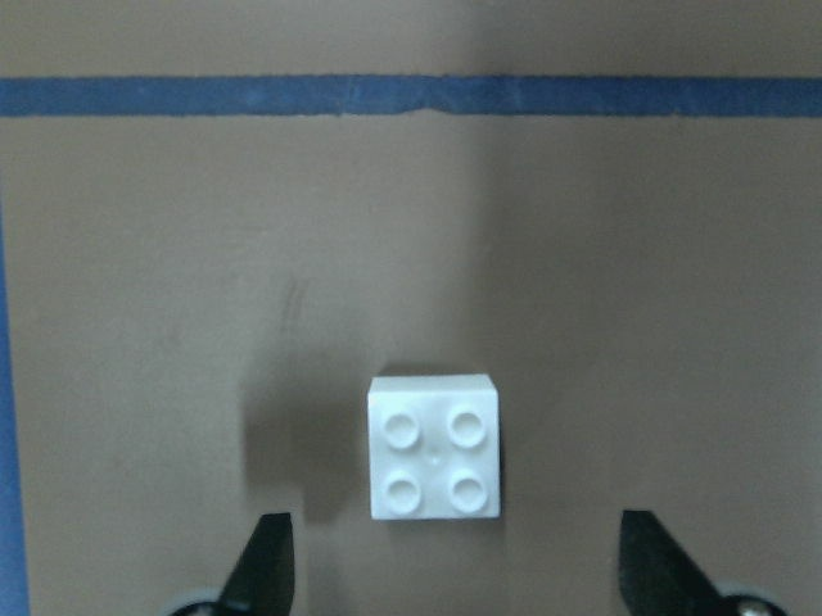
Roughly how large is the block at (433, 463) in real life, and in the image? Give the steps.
Actual size ≈ 3.6 cm
Edge pixels: (432, 376), (435, 518)
Apparent size = sqrt((435 - 432)^2 + (518 - 376)^2) = 142 px
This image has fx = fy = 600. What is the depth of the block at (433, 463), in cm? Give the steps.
Depth = focal length * actual size / apparent size = 600 * 3.6 / 142 = 15.2 cm
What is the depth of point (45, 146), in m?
0.161
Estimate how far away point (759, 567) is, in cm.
17.3
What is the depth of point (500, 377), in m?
0.168
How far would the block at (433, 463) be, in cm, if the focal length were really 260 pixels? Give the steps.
Depth = focal length * actual size / apparent size = 260 * 3.6 / 142 = 6.6 cm
